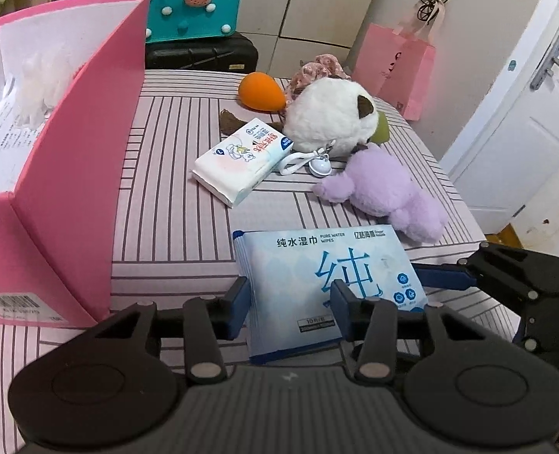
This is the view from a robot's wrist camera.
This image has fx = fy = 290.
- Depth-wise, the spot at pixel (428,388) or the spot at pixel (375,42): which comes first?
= spot at pixel (428,388)
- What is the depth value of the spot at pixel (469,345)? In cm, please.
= 6.0
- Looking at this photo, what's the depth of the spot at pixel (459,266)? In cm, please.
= 17.4
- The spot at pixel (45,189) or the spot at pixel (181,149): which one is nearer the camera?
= spot at pixel (45,189)
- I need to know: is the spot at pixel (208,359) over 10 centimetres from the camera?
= nope
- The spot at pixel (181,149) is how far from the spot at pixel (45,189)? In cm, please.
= 17.0
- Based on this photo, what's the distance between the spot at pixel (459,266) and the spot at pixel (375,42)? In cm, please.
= 93.5
